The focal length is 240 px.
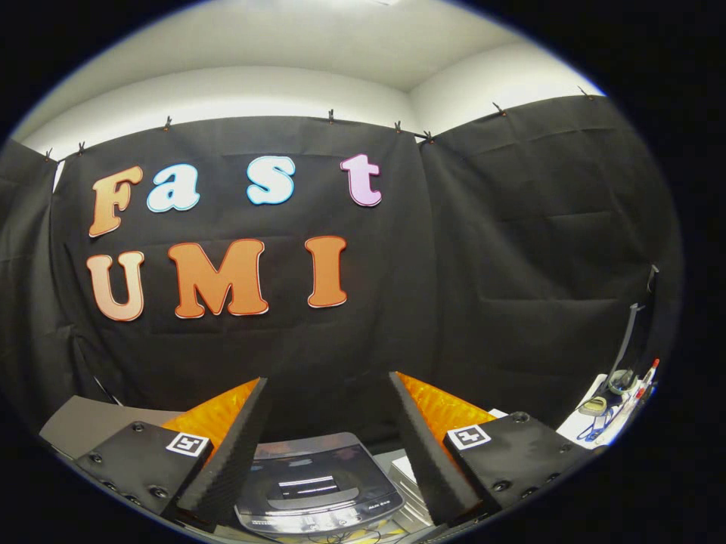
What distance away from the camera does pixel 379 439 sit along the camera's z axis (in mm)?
1159

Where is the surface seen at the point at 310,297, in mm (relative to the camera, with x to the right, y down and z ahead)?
(-213, 119, 974)

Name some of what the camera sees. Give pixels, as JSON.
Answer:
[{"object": "thin upright stand", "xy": [626, 339]}, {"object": "white table", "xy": [577, 427]}, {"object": "small grey washing machine", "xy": [316, 483]}]

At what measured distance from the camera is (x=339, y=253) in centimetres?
103.2

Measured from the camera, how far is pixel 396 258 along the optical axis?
116.9cm

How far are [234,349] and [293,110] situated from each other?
137.6 centimetres

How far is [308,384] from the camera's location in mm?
962

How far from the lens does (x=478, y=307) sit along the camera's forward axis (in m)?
1.095

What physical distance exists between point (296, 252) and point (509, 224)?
0.981 metres

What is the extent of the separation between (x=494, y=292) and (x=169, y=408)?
1.686 meters

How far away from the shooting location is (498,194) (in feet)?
3.242

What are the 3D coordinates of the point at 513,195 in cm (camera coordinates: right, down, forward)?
(72.5, -40.9, 92.8)

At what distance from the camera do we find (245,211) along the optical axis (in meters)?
0.848

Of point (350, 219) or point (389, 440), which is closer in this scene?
point (350, 219)

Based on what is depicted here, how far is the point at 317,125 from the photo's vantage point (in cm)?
99.4

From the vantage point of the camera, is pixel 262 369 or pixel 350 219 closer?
pixel 262 369

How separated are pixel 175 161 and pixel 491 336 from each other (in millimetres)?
1711

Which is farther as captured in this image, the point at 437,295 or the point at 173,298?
the point at 437,295
